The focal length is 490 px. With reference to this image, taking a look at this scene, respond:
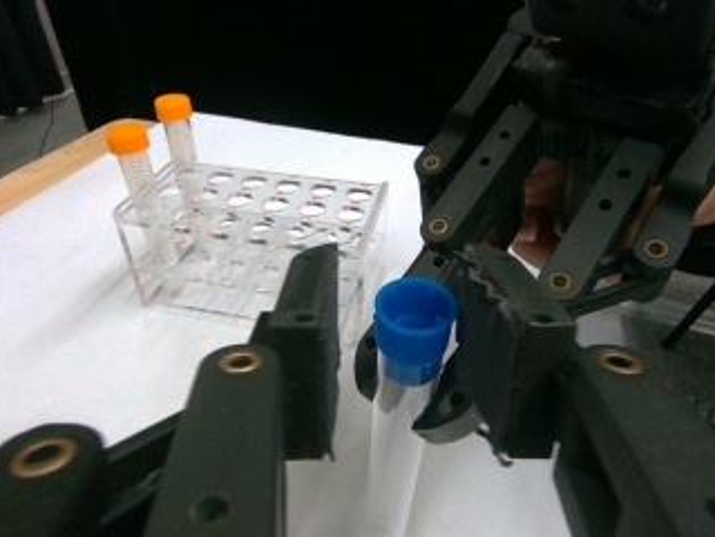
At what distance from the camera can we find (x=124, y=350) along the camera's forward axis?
0.975 ft

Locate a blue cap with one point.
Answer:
[416,323]

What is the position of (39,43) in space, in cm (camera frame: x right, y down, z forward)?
(-142.6, -100.6, 214.8)

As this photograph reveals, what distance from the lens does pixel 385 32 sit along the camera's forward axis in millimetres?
899

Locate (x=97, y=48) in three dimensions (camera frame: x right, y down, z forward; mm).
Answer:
(-679, -574, 1253)

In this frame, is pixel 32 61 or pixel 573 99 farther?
pixel 32 61

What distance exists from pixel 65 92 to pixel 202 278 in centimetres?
258.3

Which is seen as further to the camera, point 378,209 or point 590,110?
point 378,209

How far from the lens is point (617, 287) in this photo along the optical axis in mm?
116

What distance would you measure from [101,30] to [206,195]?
1192 millimetres

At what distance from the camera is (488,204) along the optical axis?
5.68 inches

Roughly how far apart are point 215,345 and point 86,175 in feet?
0.93

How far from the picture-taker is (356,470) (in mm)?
238

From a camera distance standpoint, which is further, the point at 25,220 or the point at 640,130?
the point at 25,220

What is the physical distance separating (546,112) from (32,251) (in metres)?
0.39

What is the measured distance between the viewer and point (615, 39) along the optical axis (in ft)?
0.42

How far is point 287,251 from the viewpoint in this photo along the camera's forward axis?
0.28 metres

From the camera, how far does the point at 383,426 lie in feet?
0.40
